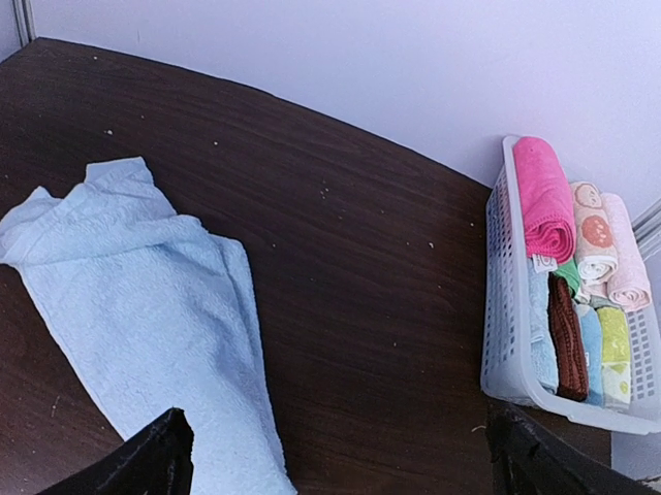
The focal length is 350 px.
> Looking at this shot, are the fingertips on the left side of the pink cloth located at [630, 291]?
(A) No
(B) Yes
B
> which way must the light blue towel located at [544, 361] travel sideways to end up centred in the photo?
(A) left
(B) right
A
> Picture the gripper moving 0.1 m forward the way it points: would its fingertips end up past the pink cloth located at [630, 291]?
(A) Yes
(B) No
B
